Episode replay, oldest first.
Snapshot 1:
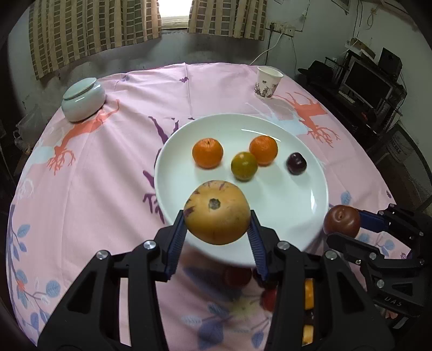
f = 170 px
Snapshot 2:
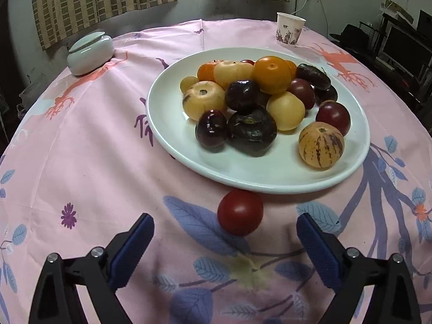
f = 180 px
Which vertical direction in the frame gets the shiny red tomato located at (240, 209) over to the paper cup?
up

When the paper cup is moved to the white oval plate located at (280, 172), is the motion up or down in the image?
down

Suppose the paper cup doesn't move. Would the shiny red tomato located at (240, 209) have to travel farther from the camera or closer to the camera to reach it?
farther

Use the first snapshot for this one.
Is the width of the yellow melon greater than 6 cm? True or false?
false

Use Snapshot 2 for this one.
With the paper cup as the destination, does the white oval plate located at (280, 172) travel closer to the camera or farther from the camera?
farther

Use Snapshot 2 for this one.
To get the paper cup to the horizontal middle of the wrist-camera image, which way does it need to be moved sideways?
left

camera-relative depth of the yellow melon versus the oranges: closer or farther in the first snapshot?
closer

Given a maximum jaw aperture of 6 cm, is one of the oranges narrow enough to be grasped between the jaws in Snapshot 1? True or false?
true

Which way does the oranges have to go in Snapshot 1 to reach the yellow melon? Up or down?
down

